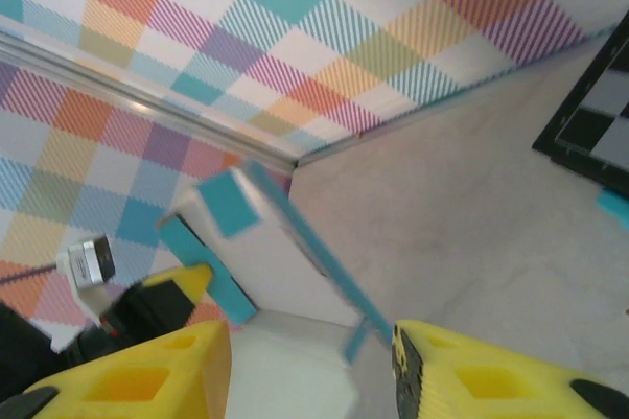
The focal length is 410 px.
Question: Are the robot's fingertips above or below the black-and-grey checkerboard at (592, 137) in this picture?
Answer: below

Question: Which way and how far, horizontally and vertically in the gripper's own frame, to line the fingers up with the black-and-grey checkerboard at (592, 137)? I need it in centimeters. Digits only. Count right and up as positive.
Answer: [+28.0, -6.0]

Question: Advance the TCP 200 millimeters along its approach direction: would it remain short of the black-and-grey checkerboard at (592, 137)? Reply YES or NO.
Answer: YES

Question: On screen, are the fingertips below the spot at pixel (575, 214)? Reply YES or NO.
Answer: YES

